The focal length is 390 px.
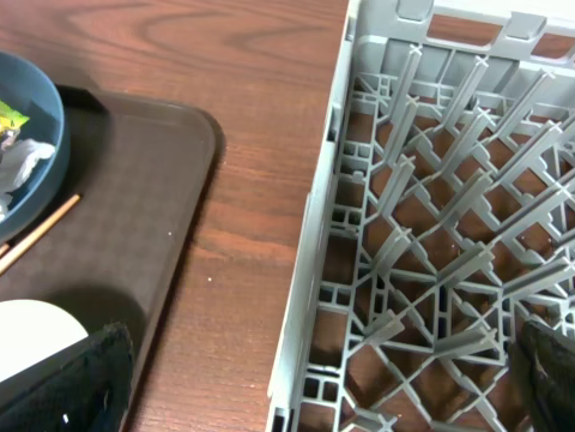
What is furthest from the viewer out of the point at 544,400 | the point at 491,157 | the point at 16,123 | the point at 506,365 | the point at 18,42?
the point at 18,42

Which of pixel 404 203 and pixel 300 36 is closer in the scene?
pixel 404 203

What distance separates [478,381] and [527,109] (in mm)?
242

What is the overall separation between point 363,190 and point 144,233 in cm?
19.0

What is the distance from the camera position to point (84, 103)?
1.275ft

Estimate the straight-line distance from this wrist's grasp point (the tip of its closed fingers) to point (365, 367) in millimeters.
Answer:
209

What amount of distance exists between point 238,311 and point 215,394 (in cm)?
6.1

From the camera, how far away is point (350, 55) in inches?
11.28

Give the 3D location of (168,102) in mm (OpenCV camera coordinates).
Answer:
(-113, -108, 379)

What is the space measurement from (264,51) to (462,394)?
14.87 inches

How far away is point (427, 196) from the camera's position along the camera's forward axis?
32.3cm

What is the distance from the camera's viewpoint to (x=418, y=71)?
37.5 cm

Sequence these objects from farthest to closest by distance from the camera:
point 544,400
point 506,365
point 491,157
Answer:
point 491,157, point 506,365, point 544,400

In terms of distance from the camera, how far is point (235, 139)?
37.7cm

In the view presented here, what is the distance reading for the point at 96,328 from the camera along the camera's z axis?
303 millimetres

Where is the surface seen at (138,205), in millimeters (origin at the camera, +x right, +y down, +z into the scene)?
(-128, -9, 347)

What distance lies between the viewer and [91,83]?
1.331ft

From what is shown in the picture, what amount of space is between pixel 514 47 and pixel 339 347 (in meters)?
0.30

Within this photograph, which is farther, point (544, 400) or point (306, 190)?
point (306, 190)

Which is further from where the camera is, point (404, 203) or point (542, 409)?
point (404, 203)

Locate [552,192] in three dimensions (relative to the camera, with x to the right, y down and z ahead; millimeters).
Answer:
(183, -16, 254)

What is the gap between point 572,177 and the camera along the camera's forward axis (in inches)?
12.34

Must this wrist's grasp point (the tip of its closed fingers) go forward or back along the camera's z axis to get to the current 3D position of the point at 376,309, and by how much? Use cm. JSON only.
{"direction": "forward", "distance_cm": 19.9}

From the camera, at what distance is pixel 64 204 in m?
0.34

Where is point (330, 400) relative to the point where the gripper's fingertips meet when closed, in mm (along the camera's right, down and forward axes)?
(23, 93, 173)

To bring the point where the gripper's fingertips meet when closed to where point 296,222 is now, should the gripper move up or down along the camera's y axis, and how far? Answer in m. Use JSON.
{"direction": "up", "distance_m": 0.029}

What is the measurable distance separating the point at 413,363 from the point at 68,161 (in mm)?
323
